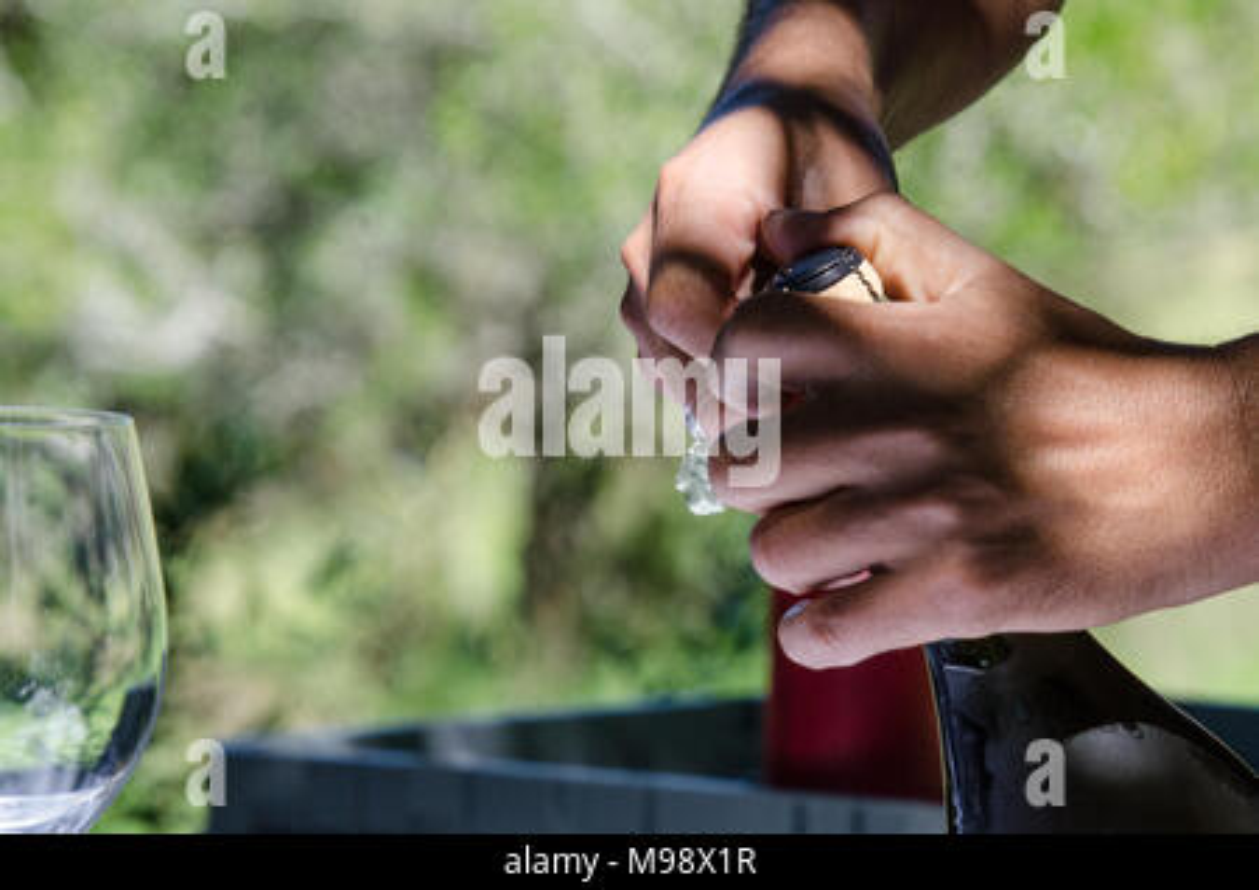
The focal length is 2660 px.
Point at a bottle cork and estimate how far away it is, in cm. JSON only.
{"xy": [832, 275], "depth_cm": 67.2}
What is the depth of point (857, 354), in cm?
63.6
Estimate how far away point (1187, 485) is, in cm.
64.0
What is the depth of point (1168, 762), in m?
0.687
